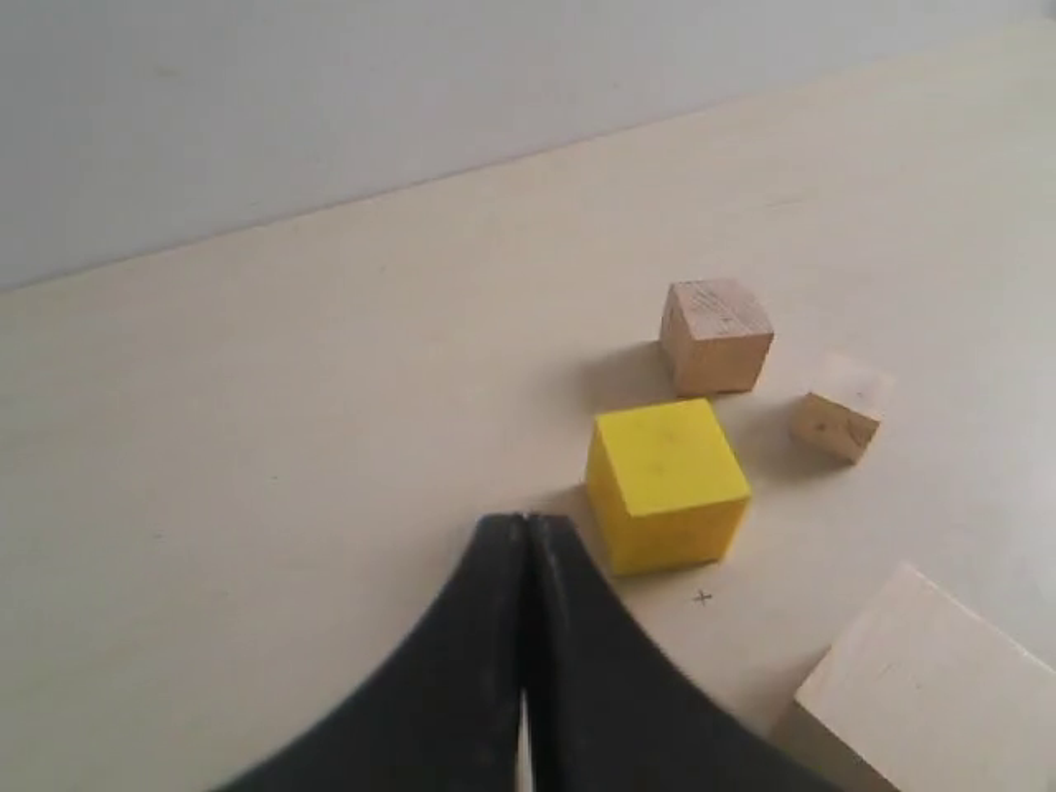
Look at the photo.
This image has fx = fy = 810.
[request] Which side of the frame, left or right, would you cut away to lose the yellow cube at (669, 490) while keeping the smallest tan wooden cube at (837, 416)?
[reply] Left
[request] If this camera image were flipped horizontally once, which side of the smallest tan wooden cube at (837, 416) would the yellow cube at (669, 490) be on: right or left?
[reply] Right
